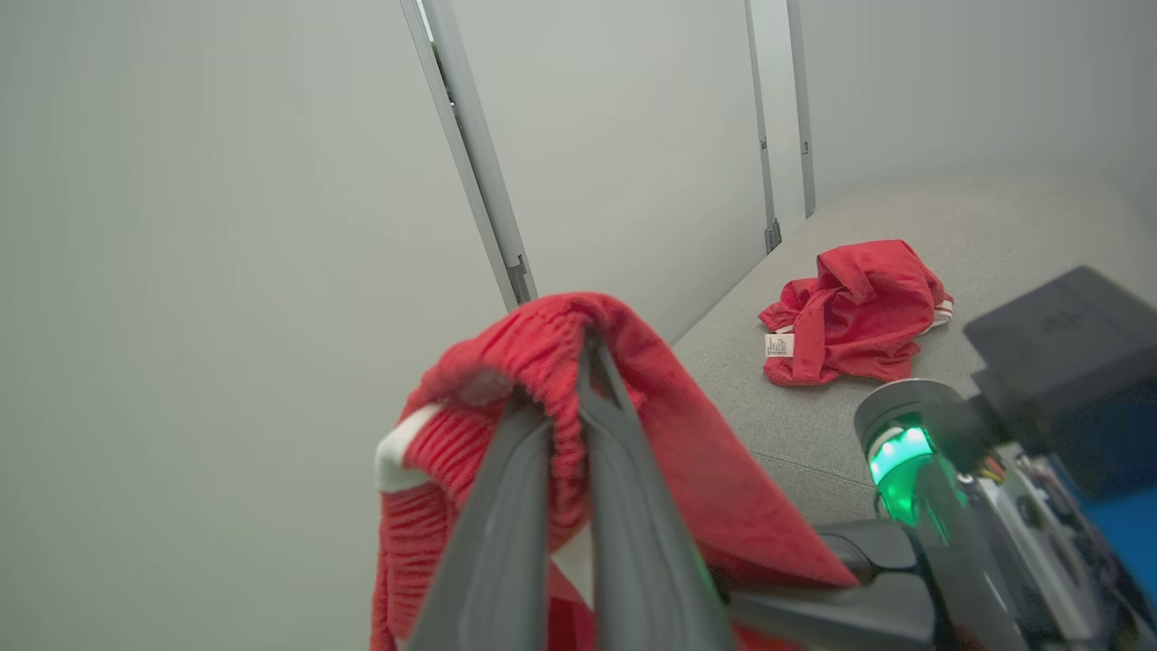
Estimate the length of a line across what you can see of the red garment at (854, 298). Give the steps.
True size: about 13.3 cm
Endpoints: (852, 245), (858, 376)
Size in pixels = sqrt((858 - 852)^2 + (376 - 245)^2) = 131 px
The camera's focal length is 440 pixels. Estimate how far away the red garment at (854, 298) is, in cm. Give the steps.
Distance from the camera = focal length * true size / size in pixels = 440 * 13.3 / 131 = 44.7 cm
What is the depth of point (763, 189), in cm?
149.7
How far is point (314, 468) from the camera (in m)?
0.54
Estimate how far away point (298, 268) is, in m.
0.51
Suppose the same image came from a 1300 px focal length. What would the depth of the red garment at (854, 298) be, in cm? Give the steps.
Distance from the camera = focal length * true size / size in pixels = 1300 * 13.3 / 131 = 132.0 cm
